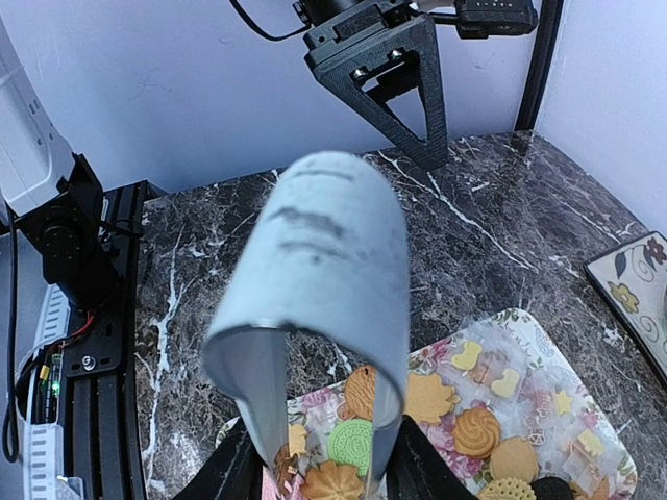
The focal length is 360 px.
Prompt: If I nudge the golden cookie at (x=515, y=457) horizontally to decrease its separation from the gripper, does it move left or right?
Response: Left.

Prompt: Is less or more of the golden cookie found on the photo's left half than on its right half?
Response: Less.

